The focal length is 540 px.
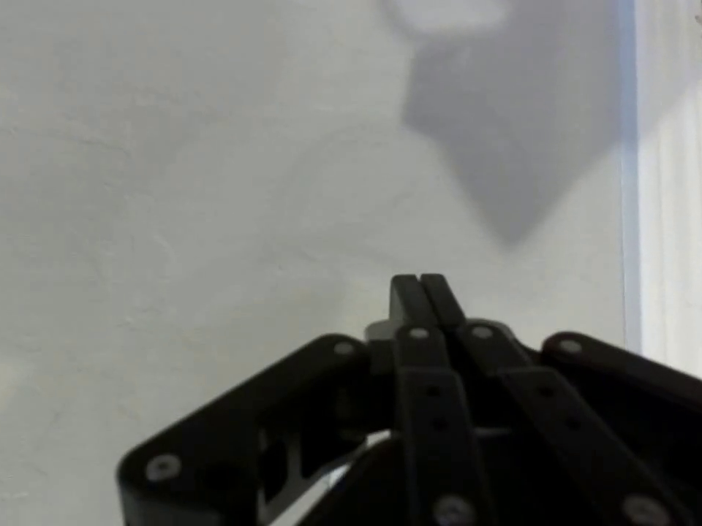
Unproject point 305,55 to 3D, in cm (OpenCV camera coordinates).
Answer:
(-2.7, -12.2, 31.5)

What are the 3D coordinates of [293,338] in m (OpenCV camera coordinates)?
(-0.030, 0.039, 0.275)

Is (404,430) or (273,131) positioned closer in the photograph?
(404,430)

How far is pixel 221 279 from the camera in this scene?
10.89 inches

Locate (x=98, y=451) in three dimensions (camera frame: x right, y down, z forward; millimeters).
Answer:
(-116, 87, 241)

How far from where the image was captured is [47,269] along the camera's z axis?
26.1cm

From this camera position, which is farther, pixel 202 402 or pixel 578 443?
pixel 202 402

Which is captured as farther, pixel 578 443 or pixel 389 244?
pixel 389 244

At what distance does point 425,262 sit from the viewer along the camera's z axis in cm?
30.1

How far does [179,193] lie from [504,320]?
0.190 m

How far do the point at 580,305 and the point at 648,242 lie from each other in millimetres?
61

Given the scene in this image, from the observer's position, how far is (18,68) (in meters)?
0.280

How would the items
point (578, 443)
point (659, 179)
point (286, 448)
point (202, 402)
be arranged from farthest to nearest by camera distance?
point (659, 179) > point (202, 402) > point (286, 448) > point (578, 443)

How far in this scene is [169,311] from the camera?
10.49 inches

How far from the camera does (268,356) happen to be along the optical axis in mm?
270

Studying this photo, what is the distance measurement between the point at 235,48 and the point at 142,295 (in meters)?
0.151

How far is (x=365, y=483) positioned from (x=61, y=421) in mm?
211

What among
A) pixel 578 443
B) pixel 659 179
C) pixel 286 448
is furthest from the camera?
pixel 659 179

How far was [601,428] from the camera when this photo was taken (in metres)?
0.090

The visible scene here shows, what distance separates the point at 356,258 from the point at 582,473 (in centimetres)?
22.1

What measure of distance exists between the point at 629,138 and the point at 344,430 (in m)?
0.307

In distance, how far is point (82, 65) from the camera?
0.944ft

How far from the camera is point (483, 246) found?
1.020 feet
